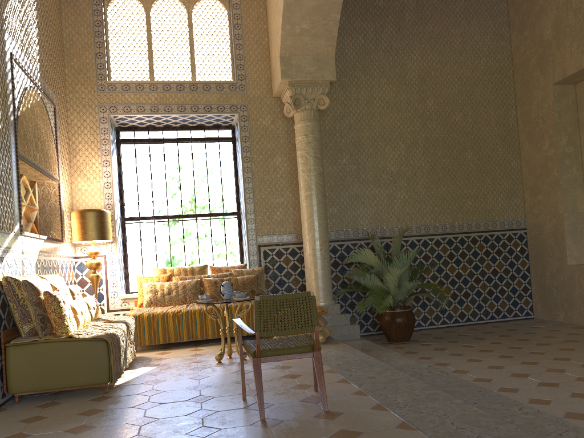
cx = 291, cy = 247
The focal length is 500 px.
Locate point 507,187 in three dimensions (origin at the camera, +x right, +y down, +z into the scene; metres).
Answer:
(5.47, -1.51, 12.83)

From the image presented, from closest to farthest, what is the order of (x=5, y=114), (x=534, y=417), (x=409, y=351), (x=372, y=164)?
1. (x=534, y=417)
2. (x=5, y=114)
3. (x=409, y=351)
4. (x=372, y=164)

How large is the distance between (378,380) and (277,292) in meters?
5.58

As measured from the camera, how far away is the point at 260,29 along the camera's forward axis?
1173 centimetres

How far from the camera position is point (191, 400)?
5834mm

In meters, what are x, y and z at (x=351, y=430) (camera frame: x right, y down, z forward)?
(0.52, 1.62, 4.44)

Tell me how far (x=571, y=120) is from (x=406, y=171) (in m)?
3.91

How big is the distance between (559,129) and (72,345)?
11.1m

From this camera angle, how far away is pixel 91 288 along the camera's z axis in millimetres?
10766

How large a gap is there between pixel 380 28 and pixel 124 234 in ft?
26.0

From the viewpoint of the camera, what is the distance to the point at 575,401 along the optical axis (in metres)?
5.98

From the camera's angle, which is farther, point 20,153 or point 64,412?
point 20,153

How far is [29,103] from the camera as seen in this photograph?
8.10 metres

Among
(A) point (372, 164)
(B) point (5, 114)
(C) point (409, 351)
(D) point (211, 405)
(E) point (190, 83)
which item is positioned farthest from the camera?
(A) point (372, 164)

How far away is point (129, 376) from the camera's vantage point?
7.43 metres

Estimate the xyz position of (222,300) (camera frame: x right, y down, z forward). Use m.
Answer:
(-1.12, 0.85, 8.08)

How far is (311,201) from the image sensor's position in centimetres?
1086

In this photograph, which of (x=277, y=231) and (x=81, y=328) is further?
(x=277, y=231)

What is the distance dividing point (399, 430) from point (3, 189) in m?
5.82

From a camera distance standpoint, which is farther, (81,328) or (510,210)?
(510,210)

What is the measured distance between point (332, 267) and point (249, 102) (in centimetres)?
426

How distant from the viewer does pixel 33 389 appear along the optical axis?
6.23 meters

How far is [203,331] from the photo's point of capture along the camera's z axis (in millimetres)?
9874
